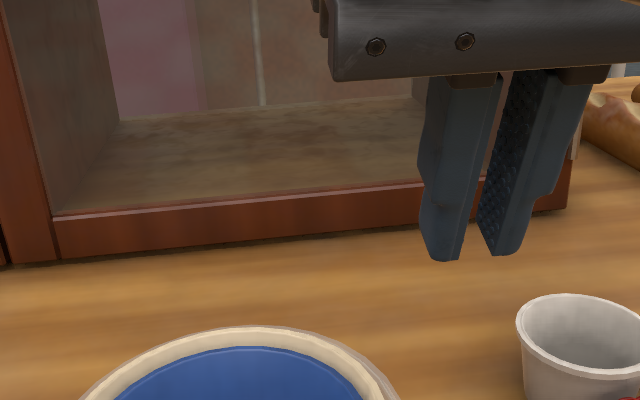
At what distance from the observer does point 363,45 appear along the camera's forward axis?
13.4 cm

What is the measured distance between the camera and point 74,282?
0.43m

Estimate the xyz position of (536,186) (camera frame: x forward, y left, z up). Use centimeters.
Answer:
(19.1, -6.9, 0.4)

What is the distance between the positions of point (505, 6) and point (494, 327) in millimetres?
263

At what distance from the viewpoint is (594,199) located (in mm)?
515

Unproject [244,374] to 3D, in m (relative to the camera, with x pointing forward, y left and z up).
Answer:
(0.233, 0.029, -0.068)

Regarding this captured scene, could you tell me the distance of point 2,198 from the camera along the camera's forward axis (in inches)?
16.70

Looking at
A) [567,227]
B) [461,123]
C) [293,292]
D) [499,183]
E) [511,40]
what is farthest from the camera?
[567,227]

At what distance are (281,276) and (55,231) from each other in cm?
17.1

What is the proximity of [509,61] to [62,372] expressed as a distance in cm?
30.3

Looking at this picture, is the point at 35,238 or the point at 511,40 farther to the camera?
the point at 35,238

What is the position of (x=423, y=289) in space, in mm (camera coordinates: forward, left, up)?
(399, -69, -60)

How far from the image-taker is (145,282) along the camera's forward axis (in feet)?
1.39

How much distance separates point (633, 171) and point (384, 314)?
33.7cm

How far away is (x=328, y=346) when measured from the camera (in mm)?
222

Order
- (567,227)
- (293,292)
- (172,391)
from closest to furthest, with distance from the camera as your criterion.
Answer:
(172,391) < (293,292) < (567,227)

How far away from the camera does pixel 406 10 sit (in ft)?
0.42

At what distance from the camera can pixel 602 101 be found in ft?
2.10

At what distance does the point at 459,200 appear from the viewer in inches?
7.48

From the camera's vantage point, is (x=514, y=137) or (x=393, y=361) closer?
(x=514, y=137)

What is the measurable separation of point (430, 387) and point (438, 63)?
0.22 m

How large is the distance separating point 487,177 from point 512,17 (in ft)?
0.28

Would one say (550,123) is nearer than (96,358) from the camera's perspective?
Yes
